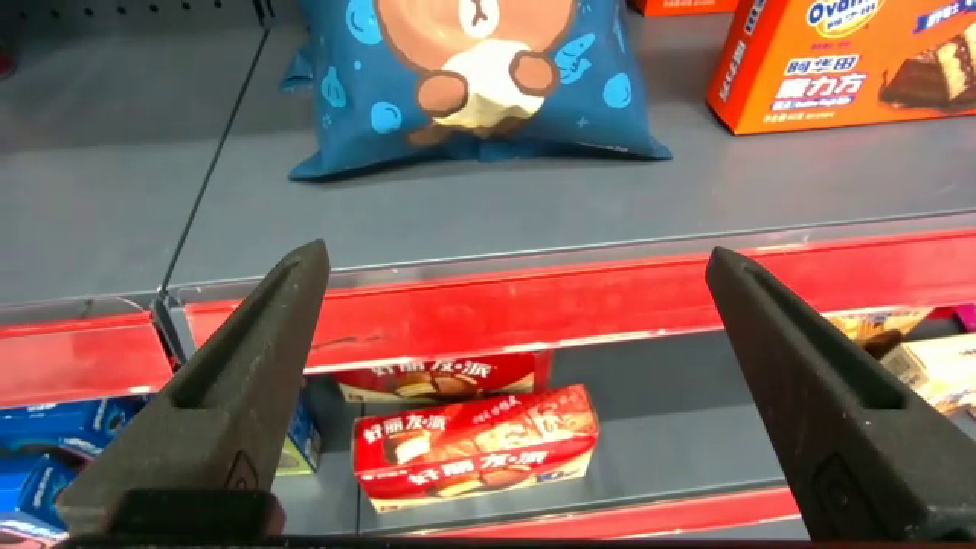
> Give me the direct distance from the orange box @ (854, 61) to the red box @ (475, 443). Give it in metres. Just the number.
0.400
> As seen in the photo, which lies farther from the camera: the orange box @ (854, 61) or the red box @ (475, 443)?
red box
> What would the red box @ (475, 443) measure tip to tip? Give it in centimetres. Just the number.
23.4
